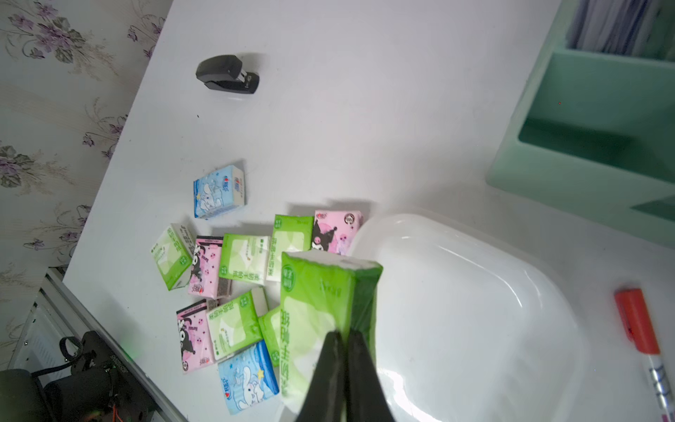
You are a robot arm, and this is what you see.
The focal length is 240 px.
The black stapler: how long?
about 3.8 inches
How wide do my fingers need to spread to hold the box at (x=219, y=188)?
about 2.9 inches
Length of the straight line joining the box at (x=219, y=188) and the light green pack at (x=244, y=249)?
about 3.7 inches
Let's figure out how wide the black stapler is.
about 2.1 inches
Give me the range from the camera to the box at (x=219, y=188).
about 12.5 inches
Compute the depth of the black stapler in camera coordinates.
about 13.1 inches
